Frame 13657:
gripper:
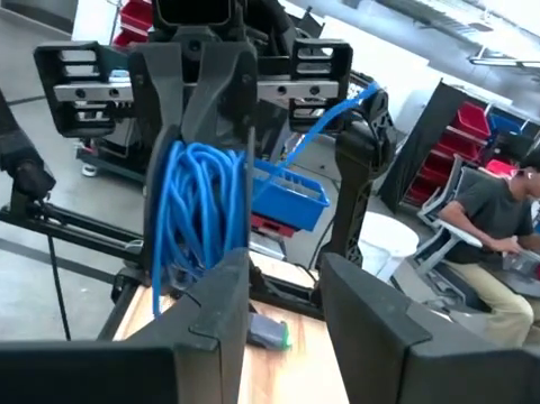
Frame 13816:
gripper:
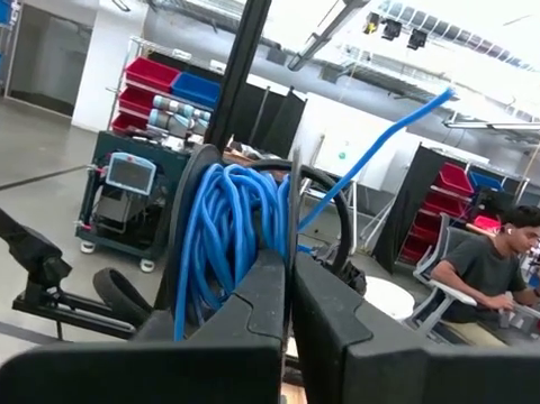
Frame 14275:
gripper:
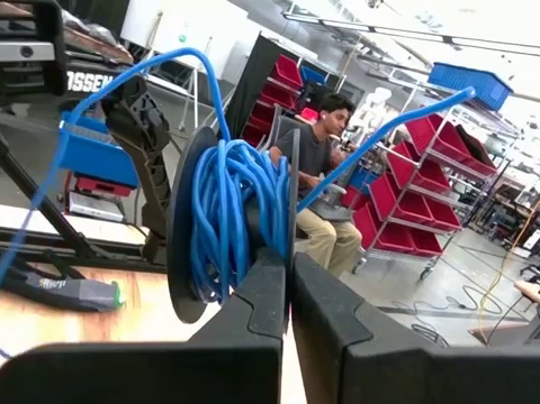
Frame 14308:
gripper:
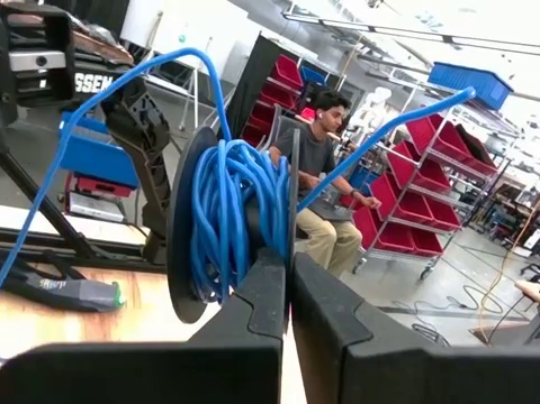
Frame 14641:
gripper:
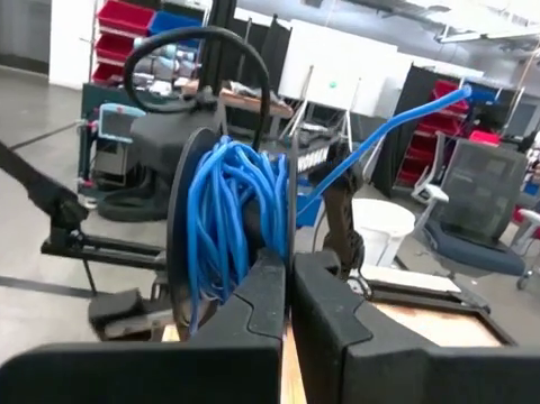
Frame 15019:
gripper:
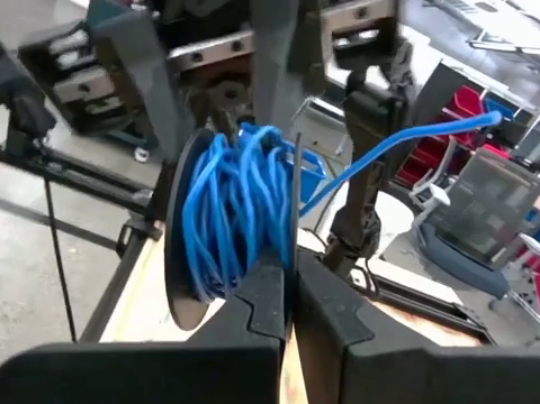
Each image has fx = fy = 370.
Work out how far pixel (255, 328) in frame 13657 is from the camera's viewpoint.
2.0 feet
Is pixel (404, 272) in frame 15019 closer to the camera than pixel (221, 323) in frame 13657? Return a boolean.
false
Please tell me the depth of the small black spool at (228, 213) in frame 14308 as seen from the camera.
0.4 feet
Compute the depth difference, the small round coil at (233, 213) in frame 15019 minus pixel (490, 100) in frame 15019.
-15.5 feet
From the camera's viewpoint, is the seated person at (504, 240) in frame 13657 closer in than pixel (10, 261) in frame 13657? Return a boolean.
false
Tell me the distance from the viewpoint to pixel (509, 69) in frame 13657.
16.5 feet
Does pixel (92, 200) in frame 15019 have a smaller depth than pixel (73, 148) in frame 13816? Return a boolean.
true
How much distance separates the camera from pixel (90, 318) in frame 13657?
4.8 feet
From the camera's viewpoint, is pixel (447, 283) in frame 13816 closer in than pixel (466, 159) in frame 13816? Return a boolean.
true
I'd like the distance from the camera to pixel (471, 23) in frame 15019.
15.9 feet
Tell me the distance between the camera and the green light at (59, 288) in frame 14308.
1.9 feet
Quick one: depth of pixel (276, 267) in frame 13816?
0.3 feet
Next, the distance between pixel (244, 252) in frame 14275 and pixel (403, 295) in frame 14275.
11.7 feet
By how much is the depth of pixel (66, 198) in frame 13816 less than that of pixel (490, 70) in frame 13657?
5.6 feet
